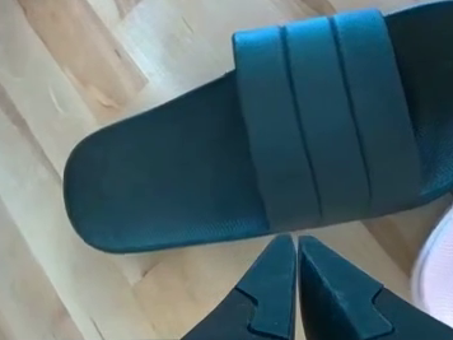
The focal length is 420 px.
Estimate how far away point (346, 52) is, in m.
0.17
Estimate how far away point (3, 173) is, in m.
0.28
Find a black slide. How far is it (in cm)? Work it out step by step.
Pixel: (350, 121)
Endpoints: (272, 26), (308, 227)
Size in pixels = sqrt((308 - 272)**2 + (227 - 26)**2) = 204 px
True size ~ 8.8 cm
Distance = focal length * true size / size in pixels = 420 * 8.8 / 204 = 18.1 cm
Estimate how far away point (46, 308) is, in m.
0.26
